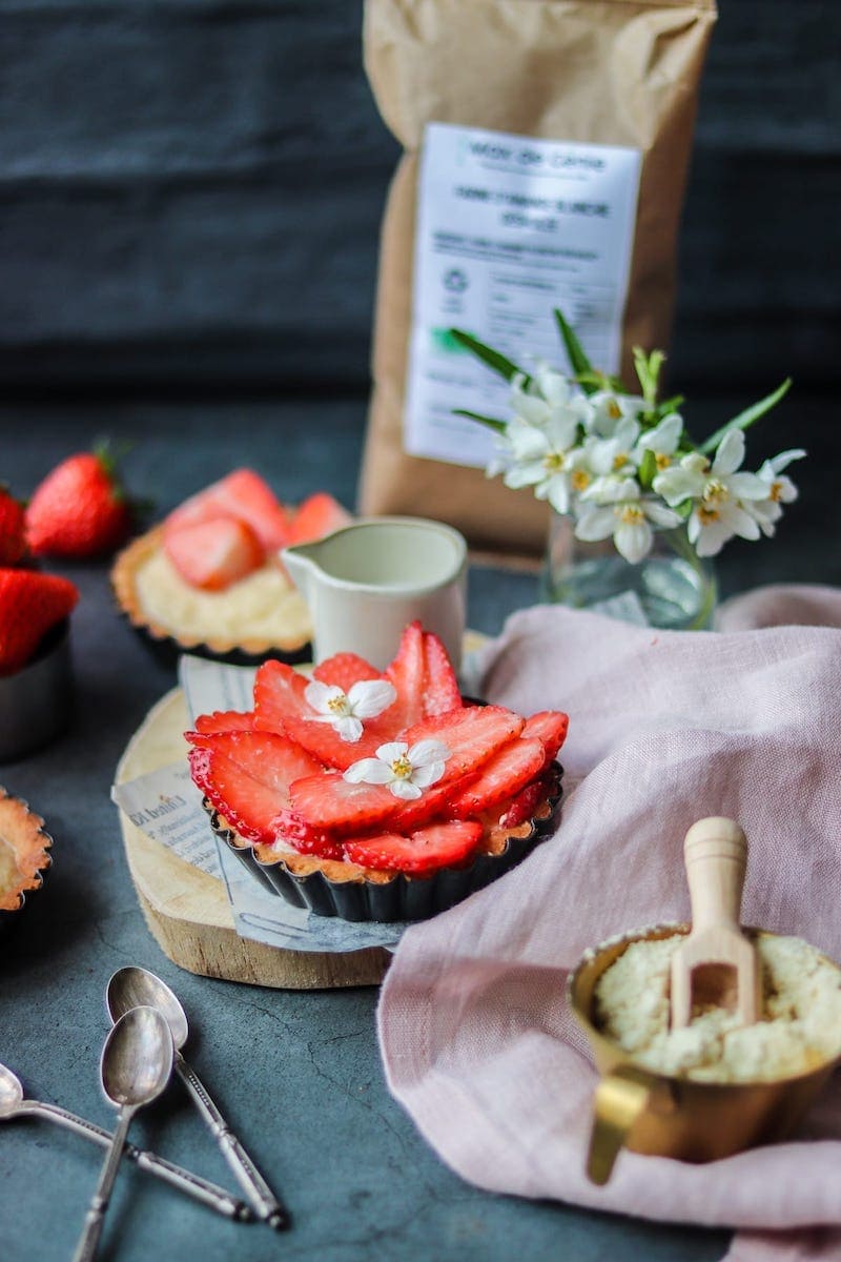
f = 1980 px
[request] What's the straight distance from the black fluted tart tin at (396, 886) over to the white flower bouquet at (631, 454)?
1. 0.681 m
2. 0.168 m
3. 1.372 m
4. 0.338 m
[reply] 2
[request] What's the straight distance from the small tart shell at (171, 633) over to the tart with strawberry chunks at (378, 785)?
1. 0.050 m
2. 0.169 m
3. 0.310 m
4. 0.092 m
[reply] 2
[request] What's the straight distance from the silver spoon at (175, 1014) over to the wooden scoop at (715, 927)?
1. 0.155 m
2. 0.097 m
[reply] 1
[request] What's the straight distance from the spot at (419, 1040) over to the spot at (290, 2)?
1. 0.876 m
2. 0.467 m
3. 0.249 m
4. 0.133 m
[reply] 2
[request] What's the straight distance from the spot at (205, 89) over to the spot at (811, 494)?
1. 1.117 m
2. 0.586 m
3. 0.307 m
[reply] 3
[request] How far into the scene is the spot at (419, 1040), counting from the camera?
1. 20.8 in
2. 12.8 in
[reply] 1
